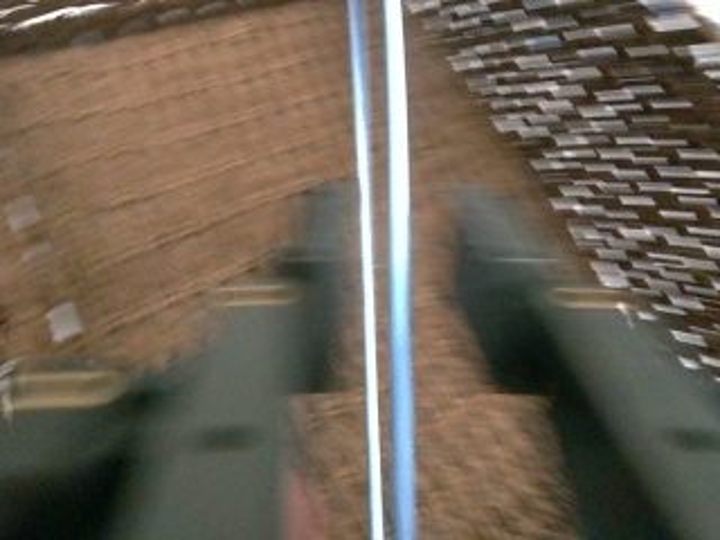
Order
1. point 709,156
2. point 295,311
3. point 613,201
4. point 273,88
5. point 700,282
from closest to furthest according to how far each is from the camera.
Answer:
1. point 295,311
2. point 709,156
3. point 700,282
4. point 613,201
5. point 273,88

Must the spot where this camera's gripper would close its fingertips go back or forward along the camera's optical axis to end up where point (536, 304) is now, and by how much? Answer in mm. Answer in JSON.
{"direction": "back", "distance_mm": 32}

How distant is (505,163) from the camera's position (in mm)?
278

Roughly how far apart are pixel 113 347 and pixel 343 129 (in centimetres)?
15.4

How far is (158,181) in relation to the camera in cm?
22.4

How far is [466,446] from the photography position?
0.204 m

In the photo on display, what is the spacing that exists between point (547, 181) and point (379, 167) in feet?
0.314

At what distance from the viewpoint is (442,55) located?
302 millimetres

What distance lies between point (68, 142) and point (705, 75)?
0.266m

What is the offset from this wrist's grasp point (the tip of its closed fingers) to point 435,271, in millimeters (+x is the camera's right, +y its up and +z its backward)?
(30, -5, -130)

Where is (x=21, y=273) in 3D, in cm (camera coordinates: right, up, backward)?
(-13.2, -0.1, -19.2)

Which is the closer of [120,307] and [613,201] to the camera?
[120,307]

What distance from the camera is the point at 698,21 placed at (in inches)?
6.98

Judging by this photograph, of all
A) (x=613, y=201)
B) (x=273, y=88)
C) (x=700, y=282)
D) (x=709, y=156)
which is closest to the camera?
(x=709, y=156)

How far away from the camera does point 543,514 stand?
199mm

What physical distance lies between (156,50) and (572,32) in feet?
0.677

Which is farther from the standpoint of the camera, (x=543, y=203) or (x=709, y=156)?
(x=543, y=203)

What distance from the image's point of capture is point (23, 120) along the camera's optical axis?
0.726 feet

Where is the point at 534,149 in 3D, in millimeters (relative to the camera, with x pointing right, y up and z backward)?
(97, 67, -270)

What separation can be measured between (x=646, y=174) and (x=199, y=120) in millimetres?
212

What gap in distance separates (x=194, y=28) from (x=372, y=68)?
99 millimetres

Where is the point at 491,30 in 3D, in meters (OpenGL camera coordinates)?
(0.072, 0.131, -0.264)

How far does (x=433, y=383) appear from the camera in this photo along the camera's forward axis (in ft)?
0.698

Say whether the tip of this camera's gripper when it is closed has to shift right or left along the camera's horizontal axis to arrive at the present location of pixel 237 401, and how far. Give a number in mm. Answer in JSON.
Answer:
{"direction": "left", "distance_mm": 21}

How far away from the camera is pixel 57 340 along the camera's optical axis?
0.187 m

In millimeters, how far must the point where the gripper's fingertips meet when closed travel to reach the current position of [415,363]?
118

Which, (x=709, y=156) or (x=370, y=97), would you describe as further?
(x=370, y=97)
